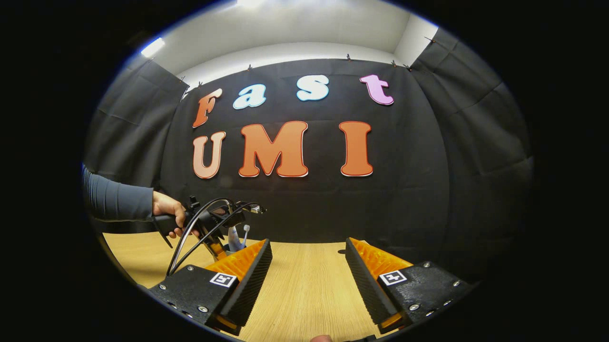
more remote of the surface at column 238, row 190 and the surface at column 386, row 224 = the surface at column 238, row 190
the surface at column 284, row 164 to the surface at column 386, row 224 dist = 23.6 inches
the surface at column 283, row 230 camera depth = 28.5 inches
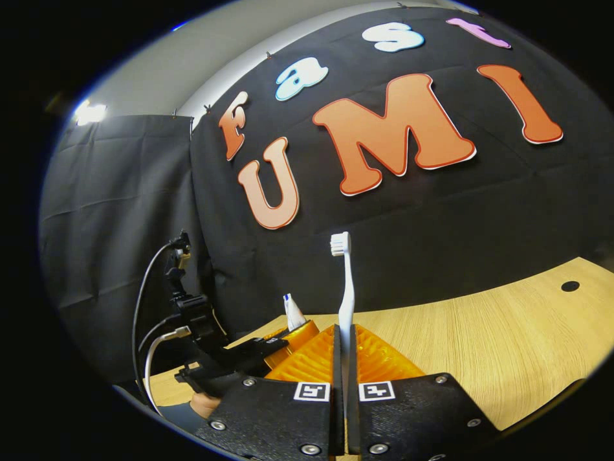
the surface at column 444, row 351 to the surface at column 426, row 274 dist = 10.4 inches
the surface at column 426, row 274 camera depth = 18.9 inches
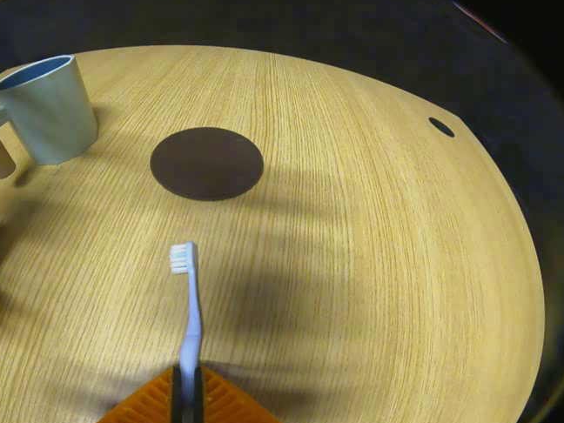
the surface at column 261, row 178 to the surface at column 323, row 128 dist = 5.1 inches
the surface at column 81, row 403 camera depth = 3.5 inches
